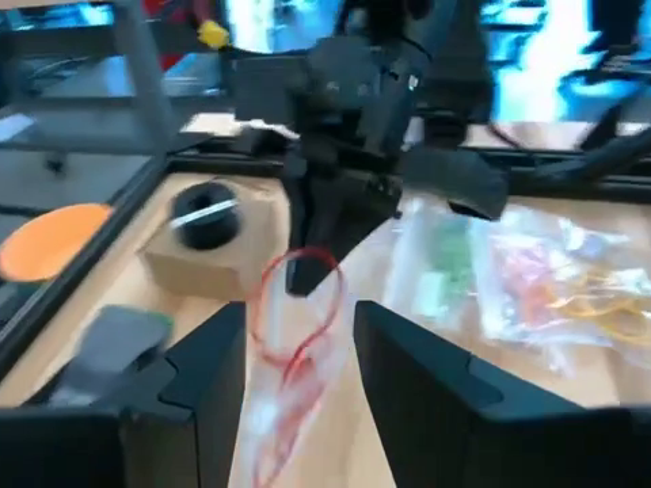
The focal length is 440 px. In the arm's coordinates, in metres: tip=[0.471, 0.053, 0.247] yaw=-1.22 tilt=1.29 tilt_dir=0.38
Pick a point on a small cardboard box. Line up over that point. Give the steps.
Small cardboard box: at (217, 273)
Spot straight below the gripper: below the picture
Offset right in the picture: about -0.078 m
Offset up in the picture: about 0.241 m
Picture right, in the arm's axes = (cos(yaw), sin(yaw)) = (cos(-1.22), sin(-1.22)) = (0.344, -0.939)
Picture up, in the arm's axes = (-sin(yaw), cos(yaw)) = (0.939, 0.344)
Move = offset right * picture right + offset up * picture up = -0.078 * (0.344, -0.939) + 0.241 * (0.939, 0.344) = (0.199, 0.156) m
Target = tip + move = (0.471, 0.053) + (0.199, 0.156) = (0.670, 0.209) m
Length of the move = sqrt(0.199^2 + 0.156^2) = 0.253 m
Already lined up (within 0.02 m)? 0.253 >= 0.02, so no
